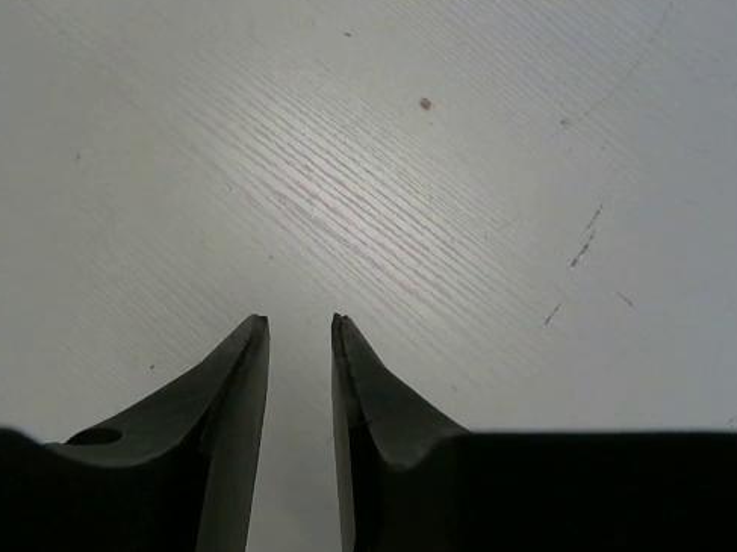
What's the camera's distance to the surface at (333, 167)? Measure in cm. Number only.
31.0
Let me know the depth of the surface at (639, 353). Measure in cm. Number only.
31.2
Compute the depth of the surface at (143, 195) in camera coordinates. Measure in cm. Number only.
30.5
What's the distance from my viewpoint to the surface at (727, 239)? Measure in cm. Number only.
31.6
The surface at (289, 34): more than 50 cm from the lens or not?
no
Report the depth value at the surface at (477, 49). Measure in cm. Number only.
31.6
